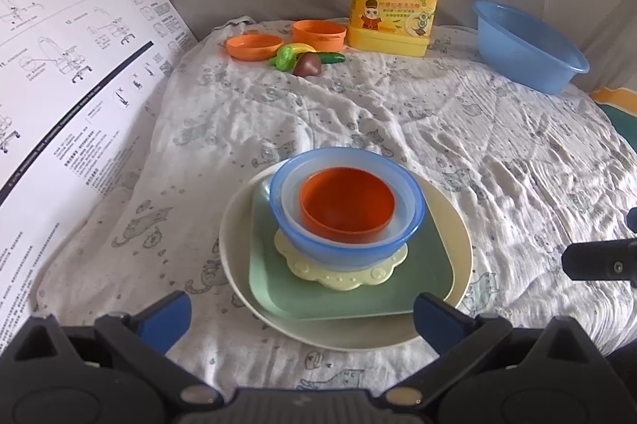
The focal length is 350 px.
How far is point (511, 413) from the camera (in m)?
0.048
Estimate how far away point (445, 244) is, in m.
0.248
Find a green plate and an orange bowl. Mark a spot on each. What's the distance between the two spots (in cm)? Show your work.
Green plate: pixel (285, 295), depth ≈ 22.7 cm
Orange bowl: pixel (345, 204), depth ≈ 25.2 cm
Difference across the image ≈ 7.4 cm
Depth difference = 25.2 − 22.7 = 2.5 cm
Total distance = √(difference across the image² + depth difference²) = √(7.4² + 2.5²) = 7.8 cm
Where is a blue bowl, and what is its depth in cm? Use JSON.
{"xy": [517, 43], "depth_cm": 47.2}
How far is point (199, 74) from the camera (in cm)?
47.2
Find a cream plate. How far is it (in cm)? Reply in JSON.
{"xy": [363, 333], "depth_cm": 20.3}
